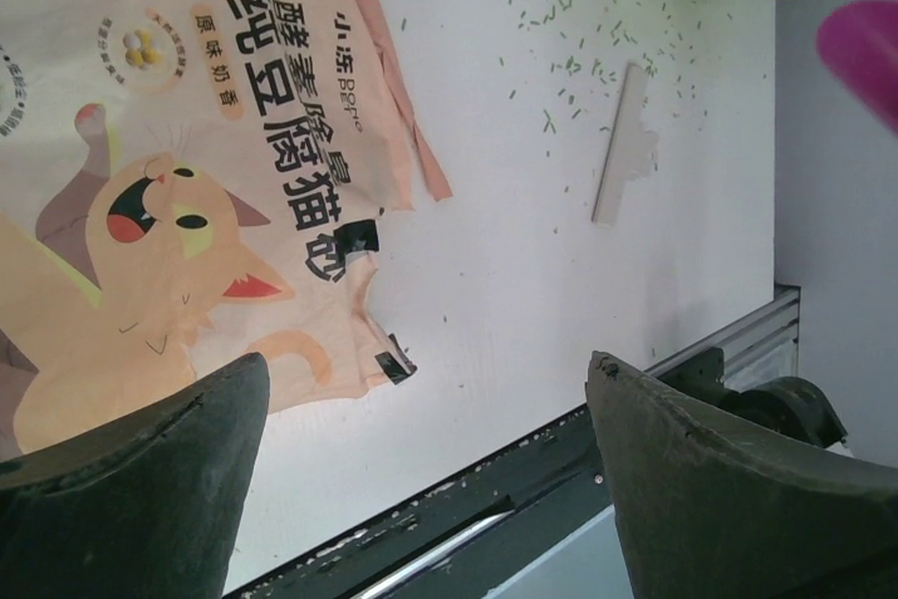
Prompt: How far apart are the fingertips and the magenta plastic scoop at (889, 45)?
(1) 0.385 m (2) 0.172 m (3) 0.258 m
Response: (1)

